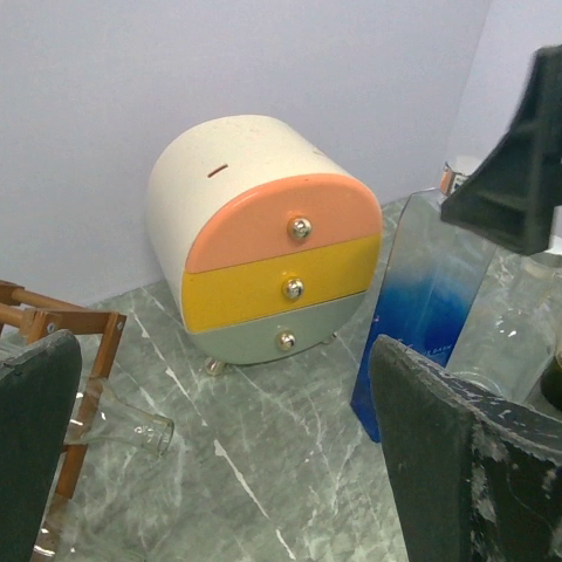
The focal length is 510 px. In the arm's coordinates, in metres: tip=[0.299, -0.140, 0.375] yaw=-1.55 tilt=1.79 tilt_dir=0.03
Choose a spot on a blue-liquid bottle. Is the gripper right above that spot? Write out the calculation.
Blue-liquid bottle: at (439, 254)
Where the gripper would land: below the image
Gap right in the image ≈ 0.160 m
Gap up in the image ≈ 0.215 m
Image right, in the arm's axes = (cos(yaw), sin(yaw)) = (cos(-1.55), sin(-1.55)) = (0.021, -1.000)
Image up, in the arm's axes = (-sin(yaw), cos(yaw)) = (1.000, 0.021)
Move = gap right * image right + gap up * image up = 0.160 * (0.021, -1.000) + 0.215 * (1.000, 0.021) = (0.218, -0.155) m
Goal = tip + move = (0.299, -0.140) + (0.218, -0.155) = (0.517, -0.295) m
Length of the move = sqrt(0.218^2 + (-0.155)^2) = 0.267 m
Lined up (within 0.02 m)? 0.267 >= 0.02, so no
